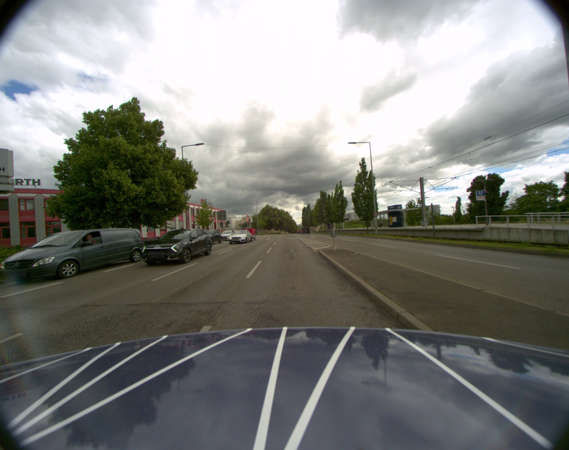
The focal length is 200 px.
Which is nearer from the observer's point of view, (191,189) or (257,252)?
(257,252)

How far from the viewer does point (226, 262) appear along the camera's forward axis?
975cm

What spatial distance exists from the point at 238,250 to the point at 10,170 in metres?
18.8

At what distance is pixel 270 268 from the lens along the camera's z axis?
816 cm

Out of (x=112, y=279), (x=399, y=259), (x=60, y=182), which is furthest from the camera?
(x=60, y=182)

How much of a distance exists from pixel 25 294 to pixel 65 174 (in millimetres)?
13885

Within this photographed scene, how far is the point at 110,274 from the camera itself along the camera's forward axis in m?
7.92

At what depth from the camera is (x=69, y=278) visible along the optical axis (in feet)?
24.2

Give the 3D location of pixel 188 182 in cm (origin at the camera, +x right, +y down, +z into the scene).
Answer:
(-868, -396, 1776)

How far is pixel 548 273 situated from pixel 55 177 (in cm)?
2711

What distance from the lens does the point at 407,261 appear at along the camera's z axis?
8562 millimetres

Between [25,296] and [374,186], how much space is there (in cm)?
2595

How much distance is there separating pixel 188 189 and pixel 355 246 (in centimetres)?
1556

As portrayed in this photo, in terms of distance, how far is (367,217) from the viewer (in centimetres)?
2564

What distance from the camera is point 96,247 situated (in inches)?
335

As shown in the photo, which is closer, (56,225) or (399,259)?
(399,259)

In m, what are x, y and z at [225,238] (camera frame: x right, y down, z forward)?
(-8.48, 1.53, 28.44)

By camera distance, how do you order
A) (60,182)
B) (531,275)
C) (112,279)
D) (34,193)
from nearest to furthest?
(531,275), (112,279), (60,182), (34,193)

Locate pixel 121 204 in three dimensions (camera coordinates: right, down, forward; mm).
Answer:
(-10680, -1501, 13017)

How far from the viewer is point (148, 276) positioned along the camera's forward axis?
24.3 feet

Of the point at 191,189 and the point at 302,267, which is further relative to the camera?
the point at 191,189

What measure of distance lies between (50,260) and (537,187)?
295 ft

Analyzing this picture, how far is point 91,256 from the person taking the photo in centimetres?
820
